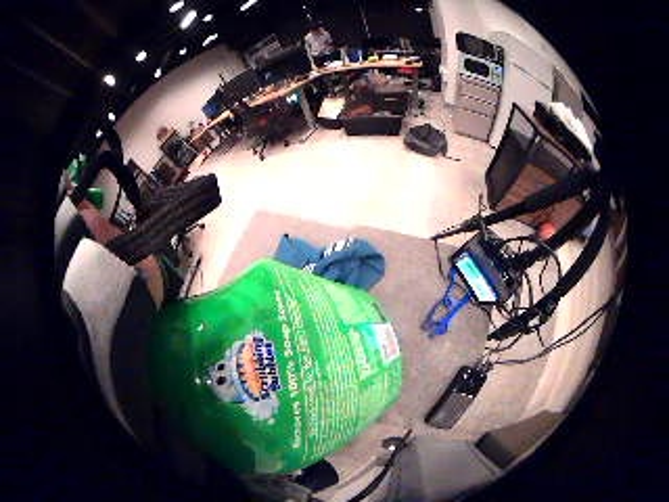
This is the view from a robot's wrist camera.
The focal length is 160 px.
Input: I want the one farther from the camera, point column 410, row 143 or point column 458, row 333.
Output: point column 410, row 143
Input: How far from point column 337, row 231 is point column 366, row 160? Measure in centimetres. A rough figure will do.
Output: 121 centimetres
Input: Point column 431, row 143 and point column 337, row 231: which of them is farther from the lens?
Output: point column 431, row 143
Input: Ranking point column 348, row 210 and point column 366, row 160 by distance from the camera, which comes out farther?
Output: point column 366, row 160
Input: From this vantage point, how far off is point column 385, row 116? Measure in centimetres. A rough figure will do.
Output: 127 centimetres
